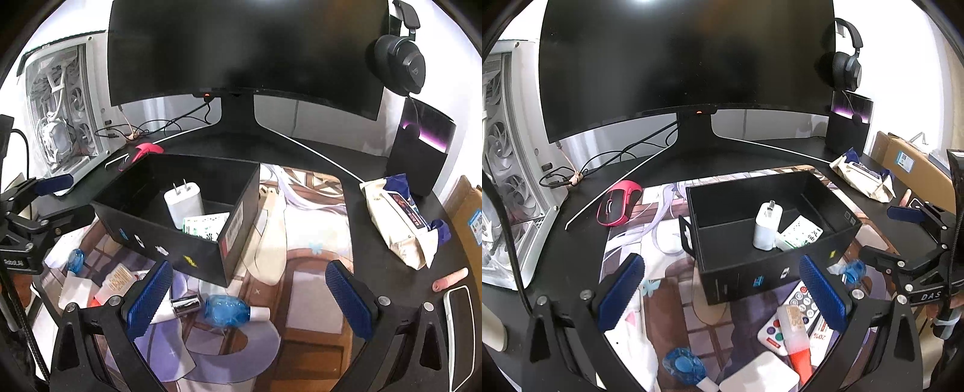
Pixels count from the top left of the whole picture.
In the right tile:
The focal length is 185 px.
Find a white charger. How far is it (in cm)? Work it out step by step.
Pixel: (767, 226)
Edges: (755, 223), (778, 227)
Span in pixels = sqrt((778 - 755)^2 + (227 - 223)^2) = 23 px
Actual span: about 2.6 cm
Depth = focal length * actual span / span in pixels = 185 * 2.6 / 23 = 20.9 cm
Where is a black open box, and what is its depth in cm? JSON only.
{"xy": [837, 241], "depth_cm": 15.7}
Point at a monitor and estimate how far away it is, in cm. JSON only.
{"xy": [687, 60], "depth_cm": 22.9}
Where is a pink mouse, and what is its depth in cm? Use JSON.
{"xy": [618, 204], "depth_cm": 25.9}
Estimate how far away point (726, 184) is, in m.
0.223
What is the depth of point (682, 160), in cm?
43.2
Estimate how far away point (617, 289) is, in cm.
6.9
